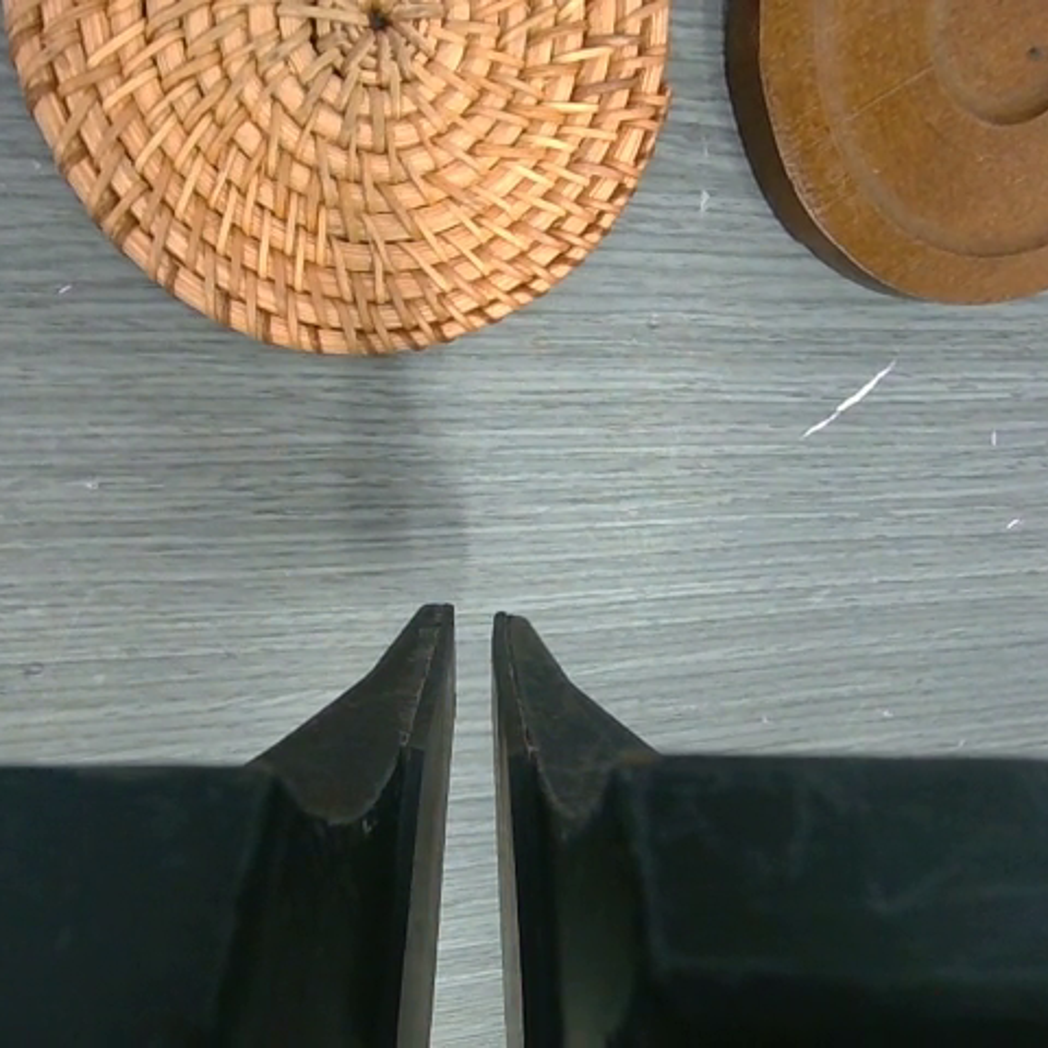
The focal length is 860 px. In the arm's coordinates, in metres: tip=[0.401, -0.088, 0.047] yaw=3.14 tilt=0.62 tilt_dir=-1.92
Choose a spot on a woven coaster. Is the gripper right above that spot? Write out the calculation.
Woven coaster: pixel (352, 175)
Going straight down, the gripper lands at: (434, 567)
Gap right in the image ≈ -0.015 m
Gap up in the image ≈ 0.074 m
Image right, in the arm's axes = (cos(yaw), sin(yaw)) = (cos(3.14), sin(3.14)) = (-1.000, 0.002)
Image up, in the arm's axes = (-sin(yaw), cos(yaw)) = (-0.002, -1.000)
Move = gap right · image right + gap up · image up = -0.015 · (-1.000, 0.002) + 0.074 · (-0.002, -1.000) = (0.015, -0.074) m
Goal = tip + move = (0.401, -0.088) + (0.015, -0.074) = (0.416, -0.162) m
Distance to move = √(0.015² + (-0.074)²) = 0.076 m
Lined up (within 0.02 m)? 0.076 ≥ 0.02, so no
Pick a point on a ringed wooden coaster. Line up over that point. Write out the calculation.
Ringed wooden coaster: pixel (963, 151)
Going straight down, the gripper lands at: (434, 567)
Gap right in the image ≈ 0.101 m
Gap up in the image ≈ 0.082 m
Image right, in the arm's axes = (cos(yaw), sin(yaw)) = (cos(3.14), sin(3.14)) = (-1.000, 0.002)
Image up, in the arm's axes = (-sin(yaw), cos(yaw)) = (-0.002, -1.000)
Move = gap right · image right + gap up · image up = 0.101 · (-1.000, 0.002) + 0.082 · (-0.002, -1.000) = (-0.101, -0.082) m
Goal = tip + move = (0.401, -0.088) + (-0.101, -0.082) = (0.300, -0.170) m
Distance to move = √((-0.101)² + (-0.082)²) = 0.130 m
Lined up before the move (within 0.02 m)? 0.130 ≥ 0.02, so no
